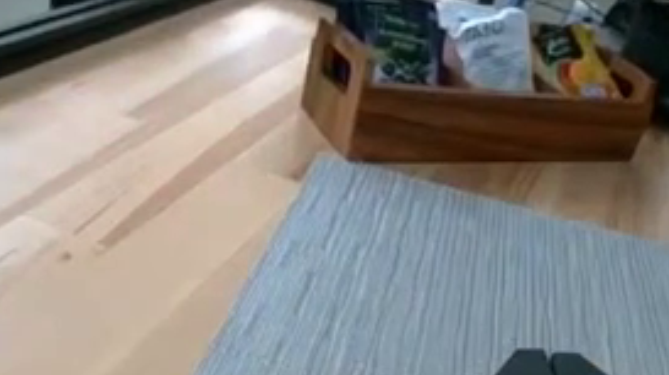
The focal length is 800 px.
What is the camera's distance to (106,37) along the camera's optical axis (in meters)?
0.59

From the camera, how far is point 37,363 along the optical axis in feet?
1.01

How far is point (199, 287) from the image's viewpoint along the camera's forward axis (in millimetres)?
363

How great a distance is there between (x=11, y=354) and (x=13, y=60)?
0.840 feet

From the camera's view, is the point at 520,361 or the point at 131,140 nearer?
the point at 520,361

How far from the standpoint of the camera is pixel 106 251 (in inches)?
14.84

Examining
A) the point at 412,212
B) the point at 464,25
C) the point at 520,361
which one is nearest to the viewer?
the point at 520,361

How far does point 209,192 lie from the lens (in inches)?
17.13

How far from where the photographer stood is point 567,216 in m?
0.48

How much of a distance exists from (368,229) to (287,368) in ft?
0.40

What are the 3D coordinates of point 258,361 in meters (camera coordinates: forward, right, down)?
(0.326, -0.029, 0.070)

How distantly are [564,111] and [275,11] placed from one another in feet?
0.95

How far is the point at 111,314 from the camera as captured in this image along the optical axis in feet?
1.11

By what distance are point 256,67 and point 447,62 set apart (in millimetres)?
141

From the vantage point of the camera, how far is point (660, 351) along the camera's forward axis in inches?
14.57

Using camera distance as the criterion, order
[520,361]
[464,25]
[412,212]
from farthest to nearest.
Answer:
1. [464,25]
2. [412,212]
3. [520,361]

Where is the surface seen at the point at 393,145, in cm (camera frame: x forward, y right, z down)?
(50.0, 3.8, -2.5)

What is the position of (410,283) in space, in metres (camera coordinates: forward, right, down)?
(0.389, 0.038, 0.047)

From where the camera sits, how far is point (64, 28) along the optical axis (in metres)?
0.55

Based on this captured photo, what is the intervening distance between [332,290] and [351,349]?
0.138ft

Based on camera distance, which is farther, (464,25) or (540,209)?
(464,25)

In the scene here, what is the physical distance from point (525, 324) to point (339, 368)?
102 mm

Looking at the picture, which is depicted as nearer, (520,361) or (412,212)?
(520,361)
